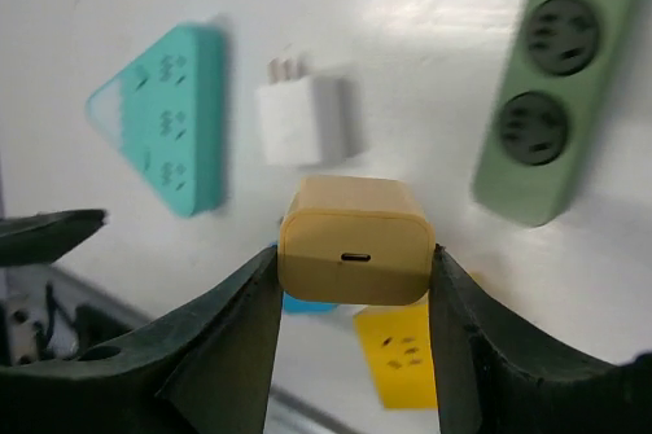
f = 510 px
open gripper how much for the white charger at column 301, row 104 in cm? 5.6
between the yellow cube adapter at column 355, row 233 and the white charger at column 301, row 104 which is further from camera white charger
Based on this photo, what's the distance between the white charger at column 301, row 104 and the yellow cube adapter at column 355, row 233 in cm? 20.5
